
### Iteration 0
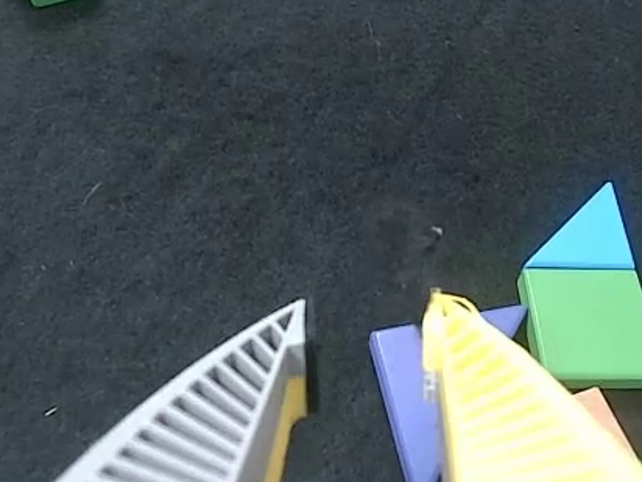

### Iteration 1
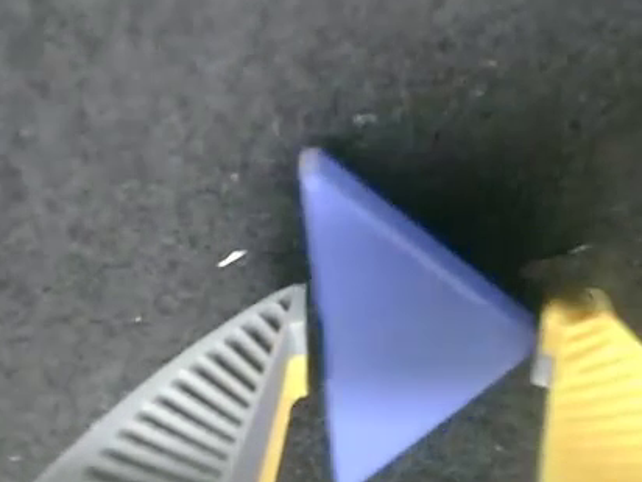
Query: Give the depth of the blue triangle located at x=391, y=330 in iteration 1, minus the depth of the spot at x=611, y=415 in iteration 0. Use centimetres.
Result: -7.6
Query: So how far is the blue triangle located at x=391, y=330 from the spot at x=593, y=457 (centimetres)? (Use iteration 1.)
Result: 3.2
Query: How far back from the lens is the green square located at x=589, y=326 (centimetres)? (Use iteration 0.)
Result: 19.5
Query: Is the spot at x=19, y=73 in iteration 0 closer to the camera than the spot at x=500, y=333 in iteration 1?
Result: No.
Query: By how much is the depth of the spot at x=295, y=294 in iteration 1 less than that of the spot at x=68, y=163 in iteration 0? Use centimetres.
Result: 12.4
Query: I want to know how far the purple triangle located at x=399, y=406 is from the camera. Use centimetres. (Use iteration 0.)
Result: 18.3
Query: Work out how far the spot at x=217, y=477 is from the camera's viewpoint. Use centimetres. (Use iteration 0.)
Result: 8.8
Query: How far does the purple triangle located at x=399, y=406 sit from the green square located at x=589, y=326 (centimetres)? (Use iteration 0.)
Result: 5.9
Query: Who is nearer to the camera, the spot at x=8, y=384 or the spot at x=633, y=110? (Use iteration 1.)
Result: spot at x=633, y=110
